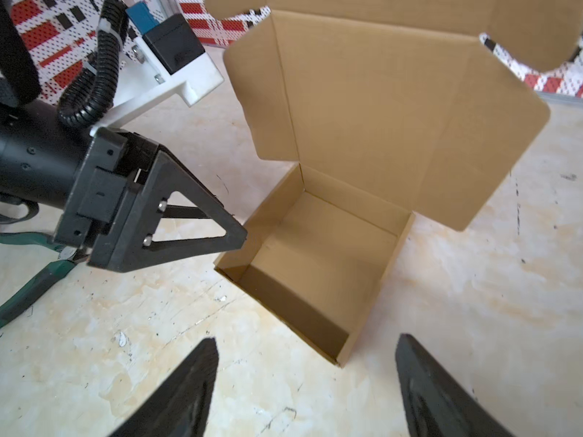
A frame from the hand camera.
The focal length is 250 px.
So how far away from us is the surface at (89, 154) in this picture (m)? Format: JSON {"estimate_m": 0.132}
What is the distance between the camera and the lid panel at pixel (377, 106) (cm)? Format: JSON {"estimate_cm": 18.0}
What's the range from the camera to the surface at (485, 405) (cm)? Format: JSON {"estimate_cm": 20.0}
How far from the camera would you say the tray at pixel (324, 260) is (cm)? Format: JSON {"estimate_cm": 29.1}
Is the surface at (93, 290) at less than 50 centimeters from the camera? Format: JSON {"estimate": true}
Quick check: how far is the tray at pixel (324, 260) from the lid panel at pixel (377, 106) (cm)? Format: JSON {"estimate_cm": 17.0}
